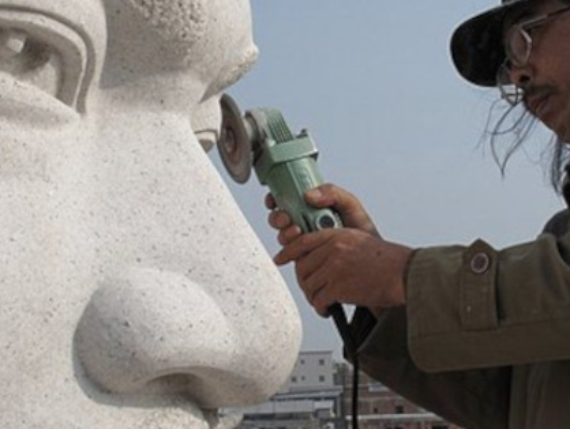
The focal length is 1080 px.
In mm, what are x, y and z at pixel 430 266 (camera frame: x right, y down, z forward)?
(194, 69, 1447)

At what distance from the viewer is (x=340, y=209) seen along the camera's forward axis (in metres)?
1.64

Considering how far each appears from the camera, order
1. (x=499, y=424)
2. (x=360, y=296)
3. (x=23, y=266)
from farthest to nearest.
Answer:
(x=499, y=424)
(x=360, y=296)
(x=23, y=266)

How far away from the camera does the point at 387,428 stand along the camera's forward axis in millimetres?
6121

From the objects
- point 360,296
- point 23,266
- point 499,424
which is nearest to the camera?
point 23,266

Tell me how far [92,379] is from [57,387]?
4 cm

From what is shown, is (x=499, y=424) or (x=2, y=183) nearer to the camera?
(x=2, y=183)

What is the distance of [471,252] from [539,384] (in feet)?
0.84

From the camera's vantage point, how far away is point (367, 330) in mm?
1821

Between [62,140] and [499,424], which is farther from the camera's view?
[499,424]

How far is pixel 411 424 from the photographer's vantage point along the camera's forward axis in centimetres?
548

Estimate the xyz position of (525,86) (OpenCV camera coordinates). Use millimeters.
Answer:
(381, -203, 1725)

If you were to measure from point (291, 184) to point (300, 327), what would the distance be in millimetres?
279

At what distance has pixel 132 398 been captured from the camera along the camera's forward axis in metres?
1.26

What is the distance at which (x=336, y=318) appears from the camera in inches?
66.6

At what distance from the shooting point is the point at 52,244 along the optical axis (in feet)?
3.98

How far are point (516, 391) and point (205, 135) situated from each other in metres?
0.62

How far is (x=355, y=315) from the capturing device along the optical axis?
5.96 ft

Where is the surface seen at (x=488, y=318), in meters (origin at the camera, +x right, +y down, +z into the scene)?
(0.26, 0.13, 1.39)

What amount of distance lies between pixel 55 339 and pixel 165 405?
174 mm

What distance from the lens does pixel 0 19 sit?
3.92 ft

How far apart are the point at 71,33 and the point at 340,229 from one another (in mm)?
503

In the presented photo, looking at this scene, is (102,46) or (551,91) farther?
(551,91)
